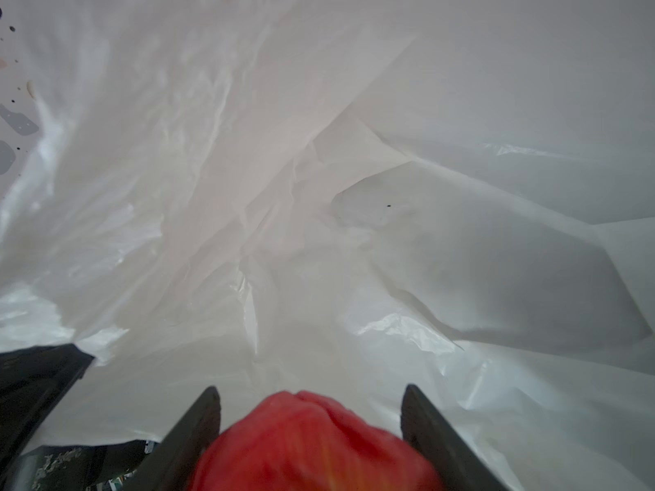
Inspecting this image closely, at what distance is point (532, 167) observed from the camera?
10.80 inches

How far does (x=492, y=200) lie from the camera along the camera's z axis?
0.918 ft

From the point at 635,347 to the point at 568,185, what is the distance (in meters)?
0.128

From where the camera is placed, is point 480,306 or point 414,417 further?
point 480,306

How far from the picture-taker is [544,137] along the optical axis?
0.912 ft

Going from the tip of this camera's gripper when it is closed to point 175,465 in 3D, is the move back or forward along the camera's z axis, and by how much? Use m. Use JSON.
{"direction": "back", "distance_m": 0.033}

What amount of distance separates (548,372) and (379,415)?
0.453 ft

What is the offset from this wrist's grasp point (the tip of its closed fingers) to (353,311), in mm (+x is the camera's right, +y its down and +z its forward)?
(33, 18, 206)

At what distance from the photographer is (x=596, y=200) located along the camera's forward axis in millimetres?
246

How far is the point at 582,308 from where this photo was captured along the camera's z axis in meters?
0.228

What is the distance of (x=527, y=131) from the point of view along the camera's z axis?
286 mm

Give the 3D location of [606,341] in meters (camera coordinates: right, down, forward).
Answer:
(0.204, 0.066, 0.216)

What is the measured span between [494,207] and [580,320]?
10.8cm

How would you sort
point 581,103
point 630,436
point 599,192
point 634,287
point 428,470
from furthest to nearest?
point 581,103 > point 599,192 > point 634,287 > point 630,436 > point 428,470

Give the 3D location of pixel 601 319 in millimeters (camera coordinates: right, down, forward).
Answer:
(206, 52, 221)

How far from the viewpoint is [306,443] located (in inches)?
2.77

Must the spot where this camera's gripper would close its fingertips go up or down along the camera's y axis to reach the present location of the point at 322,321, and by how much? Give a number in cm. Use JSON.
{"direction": "down", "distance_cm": 3.1}

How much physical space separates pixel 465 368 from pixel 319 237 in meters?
0.198

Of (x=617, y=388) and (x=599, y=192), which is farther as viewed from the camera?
(x=599, y=192)

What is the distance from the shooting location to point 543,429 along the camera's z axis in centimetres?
21.4

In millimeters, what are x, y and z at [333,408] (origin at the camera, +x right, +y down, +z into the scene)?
(1, 44, 80)

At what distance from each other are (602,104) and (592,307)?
177 millimetres

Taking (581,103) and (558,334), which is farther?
(581,103)

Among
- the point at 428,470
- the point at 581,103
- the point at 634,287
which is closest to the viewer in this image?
the point at 428,470

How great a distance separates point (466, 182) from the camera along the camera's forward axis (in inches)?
11.63

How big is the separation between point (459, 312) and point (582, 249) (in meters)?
0.106

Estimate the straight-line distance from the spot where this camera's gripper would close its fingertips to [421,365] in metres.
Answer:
0.196
